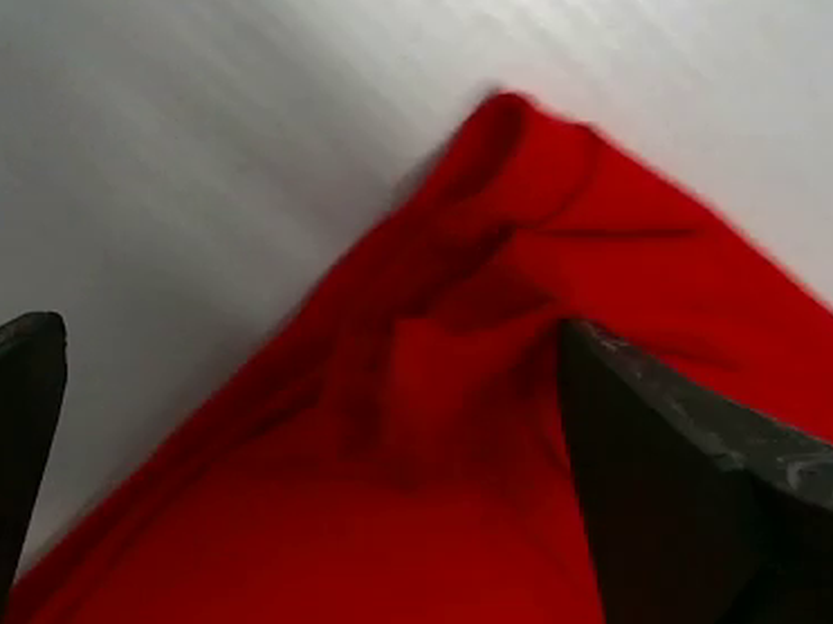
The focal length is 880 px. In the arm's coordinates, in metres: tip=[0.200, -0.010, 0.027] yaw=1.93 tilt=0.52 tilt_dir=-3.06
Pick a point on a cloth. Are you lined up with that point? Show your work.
Cloth: pixel (342, 575)
Spot straight below the gripper: (294, 289)
Error right in the picture ≈ 0.009 m
Error up in the picture ≈ -0.065 m
Picture right, in the arm's axes = (cos(yaw), sin(yaw)) = (cos(1.93), sin(1.93)) = (-0.352, 0.936)
Picture up, in the arm's axes = (-sin(yaw), cos(yaw)) = (-0.936, -0.352)
Move = error right × picture right + error up × picture up = 0.009 × (-0.352, 0.936) + (-0.065) × (-0.936, -0.352) = (0.058, 0.031) m
Target = tip + move = (0.200, -0.010) + (0.058, 0.031) = (0.258, 0.021) m
Distance to move = √(0.058² + 0.031²) = 0.066 m
Lined up (within 0.02 m)? 0.066 ≥ 0.02, so no
